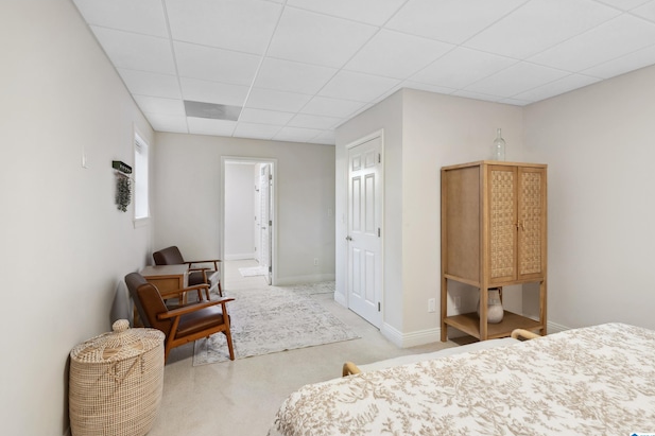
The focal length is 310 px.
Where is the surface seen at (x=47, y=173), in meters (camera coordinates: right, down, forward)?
(-1.35, -0.22, 1.47)

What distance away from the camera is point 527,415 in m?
0.99

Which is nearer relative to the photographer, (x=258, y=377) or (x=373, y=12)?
(x=373, y=12)

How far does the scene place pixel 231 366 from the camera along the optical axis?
2.62m

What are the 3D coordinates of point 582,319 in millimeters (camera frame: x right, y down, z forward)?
(2442, 977, 3003)

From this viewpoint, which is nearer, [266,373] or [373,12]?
[373,12]

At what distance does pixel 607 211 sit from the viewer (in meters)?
2.82

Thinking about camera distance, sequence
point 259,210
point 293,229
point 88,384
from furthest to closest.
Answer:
point 259,210
point 293,229
point 88,384

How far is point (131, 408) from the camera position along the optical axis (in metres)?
1.67

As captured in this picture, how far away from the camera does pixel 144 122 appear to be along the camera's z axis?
383 centimetres

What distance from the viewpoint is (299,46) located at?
220 cm

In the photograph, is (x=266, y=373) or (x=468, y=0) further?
(x=266, y=373)

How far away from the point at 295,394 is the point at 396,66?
7.99 ft

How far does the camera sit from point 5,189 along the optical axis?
1171 mm

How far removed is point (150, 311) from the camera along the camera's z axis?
228cm

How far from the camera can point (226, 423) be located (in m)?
1.93

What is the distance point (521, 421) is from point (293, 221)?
4.66m

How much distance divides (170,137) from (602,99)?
5229mm

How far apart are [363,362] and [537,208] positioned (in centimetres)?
217

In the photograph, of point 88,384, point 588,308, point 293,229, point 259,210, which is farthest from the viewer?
point 259,210

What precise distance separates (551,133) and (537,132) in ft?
0.52

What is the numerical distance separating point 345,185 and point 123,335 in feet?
9.82

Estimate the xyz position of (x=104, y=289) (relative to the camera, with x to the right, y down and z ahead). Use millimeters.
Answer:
(-1694, 540, 2319)
